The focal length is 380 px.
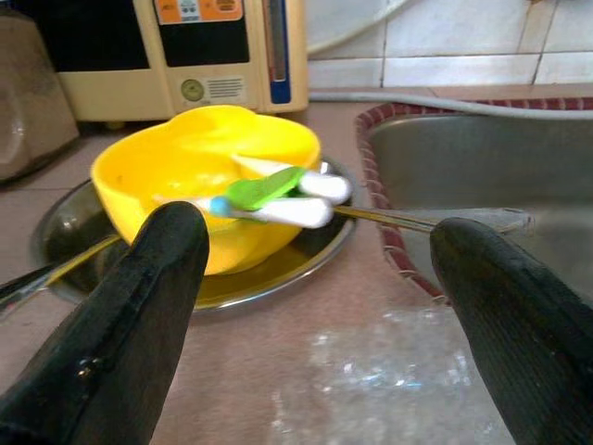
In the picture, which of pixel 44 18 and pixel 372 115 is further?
pixel 372 115

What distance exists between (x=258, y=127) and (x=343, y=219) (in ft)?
0.255

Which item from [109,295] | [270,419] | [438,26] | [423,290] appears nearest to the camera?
[109,295]

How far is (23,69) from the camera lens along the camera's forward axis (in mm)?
266

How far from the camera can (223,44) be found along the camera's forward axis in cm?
29.8

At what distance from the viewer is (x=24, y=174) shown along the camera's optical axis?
10.99 inches

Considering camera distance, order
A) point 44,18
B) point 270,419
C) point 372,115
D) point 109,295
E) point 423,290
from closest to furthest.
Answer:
point 109,295 → point 270,419 → point 423,290 → point 44,18 → point 372,115

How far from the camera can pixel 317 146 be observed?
178 millimetres

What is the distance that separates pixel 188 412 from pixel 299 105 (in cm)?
26.8

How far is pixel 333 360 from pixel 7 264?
18.5 cm

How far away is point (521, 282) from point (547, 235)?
457mm

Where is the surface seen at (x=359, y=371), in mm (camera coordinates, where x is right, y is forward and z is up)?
(23, 140, -56)

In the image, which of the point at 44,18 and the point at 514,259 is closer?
the point at 514,259

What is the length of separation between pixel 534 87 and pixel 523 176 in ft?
0.376

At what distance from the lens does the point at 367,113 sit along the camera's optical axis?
0.389 meters

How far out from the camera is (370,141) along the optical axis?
0.371 meters

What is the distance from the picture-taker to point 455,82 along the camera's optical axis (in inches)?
18.31

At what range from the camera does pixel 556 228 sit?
451 mm

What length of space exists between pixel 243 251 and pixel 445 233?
0.269ft

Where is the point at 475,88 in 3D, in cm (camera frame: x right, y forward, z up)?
(21.6, 45.3, 16.3)

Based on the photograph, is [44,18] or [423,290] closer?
[423,290]

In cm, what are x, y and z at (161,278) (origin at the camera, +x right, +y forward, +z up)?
(-2.6, 7.0, -1.1)

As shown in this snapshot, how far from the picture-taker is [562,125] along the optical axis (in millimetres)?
396
